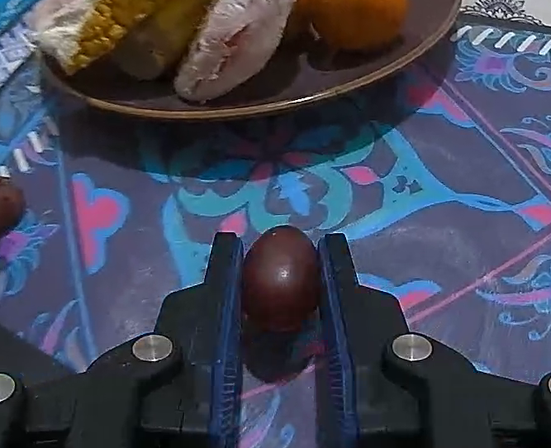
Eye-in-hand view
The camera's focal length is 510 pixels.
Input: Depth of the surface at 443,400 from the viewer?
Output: 70 mm.
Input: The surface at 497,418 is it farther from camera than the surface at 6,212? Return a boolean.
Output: False
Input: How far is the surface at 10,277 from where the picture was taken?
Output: 150 mm.
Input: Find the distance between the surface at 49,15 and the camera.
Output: 157 mm.
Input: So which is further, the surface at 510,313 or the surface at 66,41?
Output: The surface at 66,41.
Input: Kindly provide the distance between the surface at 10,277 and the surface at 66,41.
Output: 80 mm.
